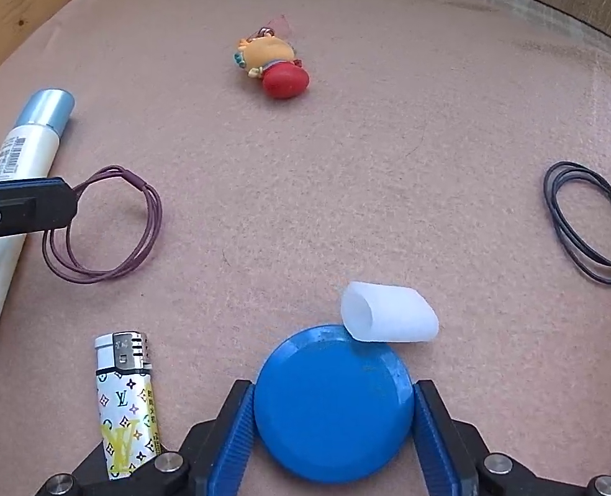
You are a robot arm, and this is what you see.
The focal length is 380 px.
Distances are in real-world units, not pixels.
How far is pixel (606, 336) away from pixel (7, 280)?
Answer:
around 0.272m
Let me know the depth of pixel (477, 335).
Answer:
around 0.125m
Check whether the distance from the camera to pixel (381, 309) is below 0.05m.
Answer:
nope
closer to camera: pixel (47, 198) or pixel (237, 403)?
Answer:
pixel (237, 403)
